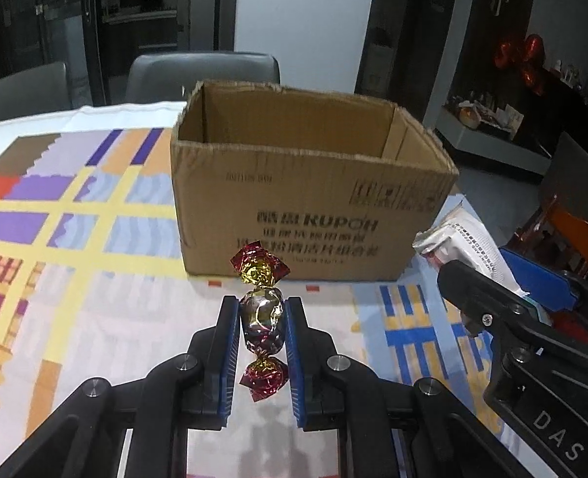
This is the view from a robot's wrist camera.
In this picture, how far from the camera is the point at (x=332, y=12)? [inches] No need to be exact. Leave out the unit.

41

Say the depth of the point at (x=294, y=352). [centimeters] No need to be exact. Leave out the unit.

9

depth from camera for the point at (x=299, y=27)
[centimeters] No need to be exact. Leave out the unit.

109

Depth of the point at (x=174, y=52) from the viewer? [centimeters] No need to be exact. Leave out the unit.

59

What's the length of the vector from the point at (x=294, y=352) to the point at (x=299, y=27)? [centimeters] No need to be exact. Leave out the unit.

138

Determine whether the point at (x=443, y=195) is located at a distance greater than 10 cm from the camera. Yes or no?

Yes

